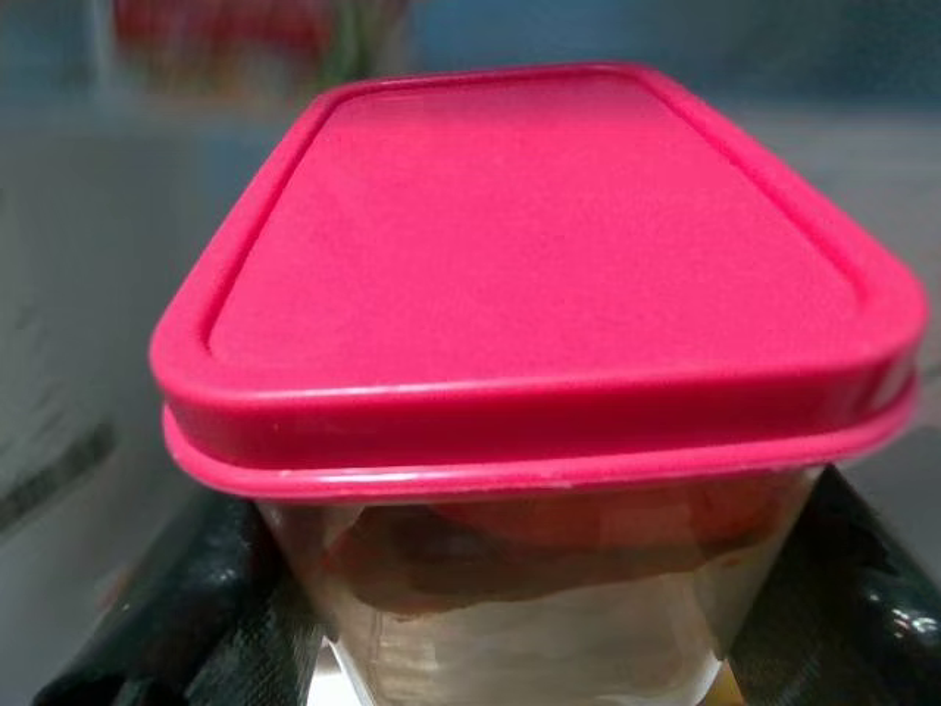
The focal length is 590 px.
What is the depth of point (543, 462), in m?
0.052
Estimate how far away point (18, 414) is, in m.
0.235
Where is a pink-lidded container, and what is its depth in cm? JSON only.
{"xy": [527, 346], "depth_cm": 5.2}
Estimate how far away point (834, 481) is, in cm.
6.7
